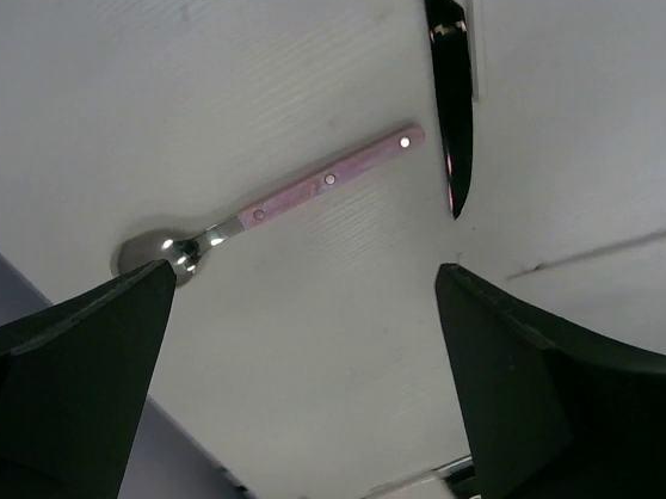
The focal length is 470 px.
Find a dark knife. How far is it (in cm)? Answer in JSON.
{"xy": [446, 20], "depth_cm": 23.2}
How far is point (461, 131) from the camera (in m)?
0.257
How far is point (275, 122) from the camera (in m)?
0.256
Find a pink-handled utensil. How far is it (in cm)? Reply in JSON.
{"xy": [156, 245], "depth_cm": 28.1}
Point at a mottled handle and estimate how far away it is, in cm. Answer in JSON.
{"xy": [409, 137], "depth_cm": 25.8}
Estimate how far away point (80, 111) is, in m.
0.254
